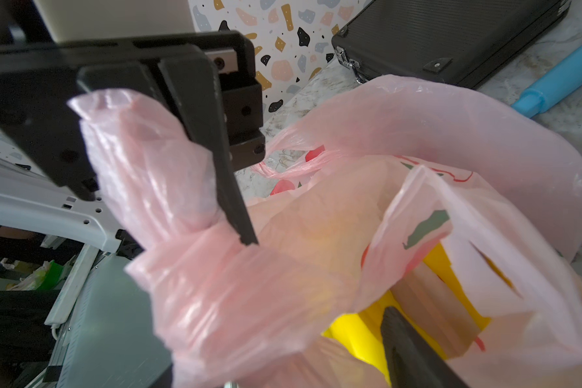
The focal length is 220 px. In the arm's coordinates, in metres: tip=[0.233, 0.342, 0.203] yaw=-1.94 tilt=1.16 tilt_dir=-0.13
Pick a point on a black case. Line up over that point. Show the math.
Black case: pixel (444, 41)
Going straight down, the gripper lands at: (393, 347)
Gap right in the image: about 0.154 m
Gap up in the image: about 0.322 m
Image right, in the arm's axes = (cos(yaw), sin(yaw)) = (cos(-1.94), sin(-1.94)) = (-0.361, -0.933)
Image up, in the arm's axes = (-sin(yaw), cos(yaw)) = (0.933, -0.361)
Move = gap right * image right + gap up * image up = 0.154 * (-0.361, -0.933) + 0.322 * (0.933, -0.361) = (0.245, -0.260) m
New position = tip + move = (0.233, 0.342) + (0.245, -0.260) = (0.478, 0.082) m
Distance to move = sqrt(0.245^2 + (-0.260)^2) = 0.357 m
Lined up before moving (within 0.02 m)? 0.357 >= 0.02, so no
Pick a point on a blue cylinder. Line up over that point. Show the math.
Blue cylinder: pixel (537, 105)
Going straight down, the gripper lands at: (393, 347)
Gap right in the image: about 0.207 m
Gap up in the image: about 0.205 m
Image right, in the arm's axes = (cos(yaw), sin(yaw)) = (cos(-1.94), sin(-1.94)) = (-0.361, -0.933)
Image up, in the arm's axes = (-sin(yaw), cos(yaw)) = (0.933, -0.361)
Move = gap right * image right + gap up * image up = 0.207 * (-0.361, -0.933) + 0.205 * (0.933, -0.361) = (0.117, -0.267) m
New position = tip + move = (0.233, 0.342) + (0.117, -0.267) = (0.350, 0.075) m
Distance to move = sqrt(0.117^2 + (-0.267)^2) = 0.292 m
Lined up before moving (within 0.02 m)? 0.292 >= 0.02, so no
